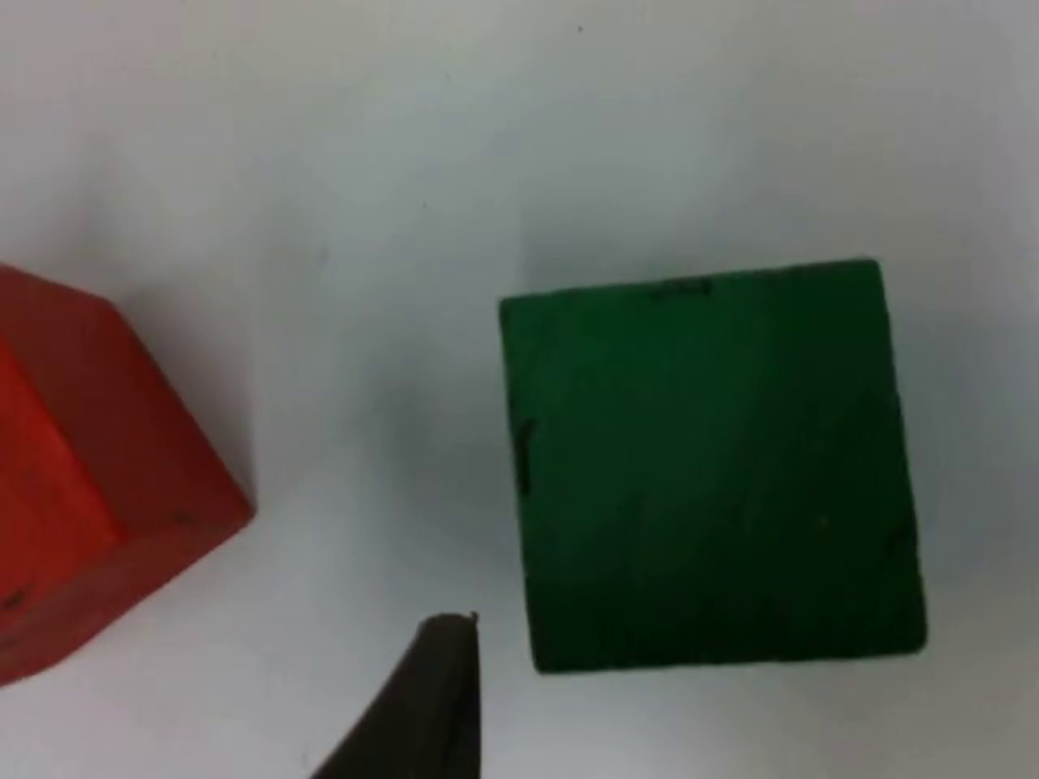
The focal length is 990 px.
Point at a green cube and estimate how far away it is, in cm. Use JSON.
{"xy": [713, 464], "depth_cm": 12.1}
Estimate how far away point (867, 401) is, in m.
0.120
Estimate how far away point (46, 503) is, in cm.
13.5
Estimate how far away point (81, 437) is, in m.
0.143
